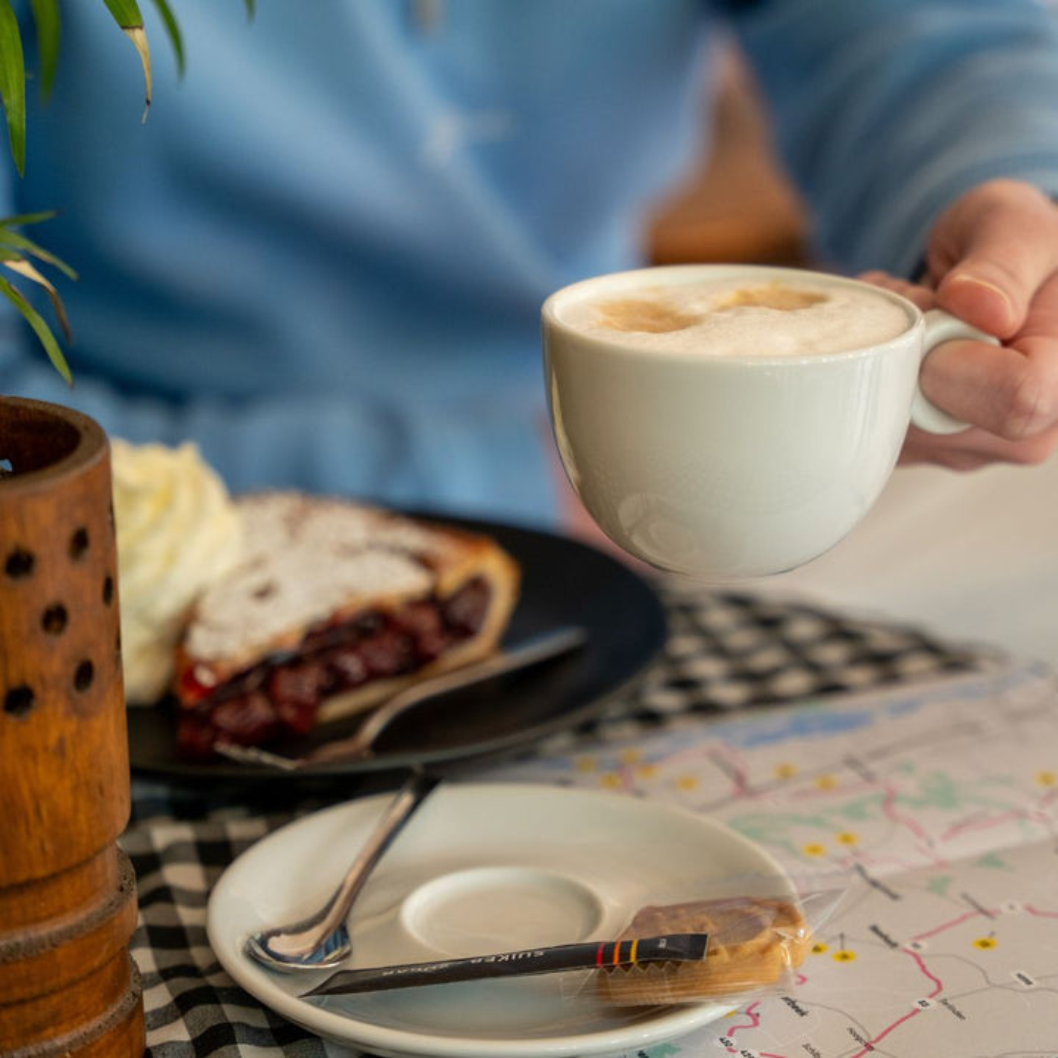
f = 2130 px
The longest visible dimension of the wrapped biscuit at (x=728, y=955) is 5.2 cm.
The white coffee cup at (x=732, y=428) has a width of 9.7 cm.
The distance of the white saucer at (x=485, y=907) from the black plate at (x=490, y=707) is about 14.8 cm.
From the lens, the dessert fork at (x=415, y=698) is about 70.0 cm away.
